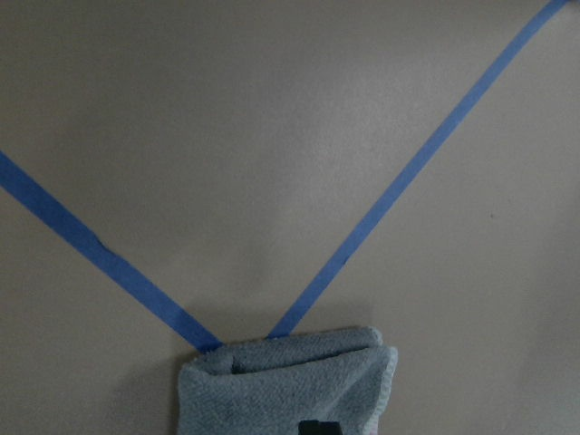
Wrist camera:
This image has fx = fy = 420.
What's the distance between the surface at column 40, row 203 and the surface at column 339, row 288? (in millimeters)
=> 157 mm
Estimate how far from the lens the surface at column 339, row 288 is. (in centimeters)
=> 24.4 cm
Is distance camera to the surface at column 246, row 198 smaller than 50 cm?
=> Yes
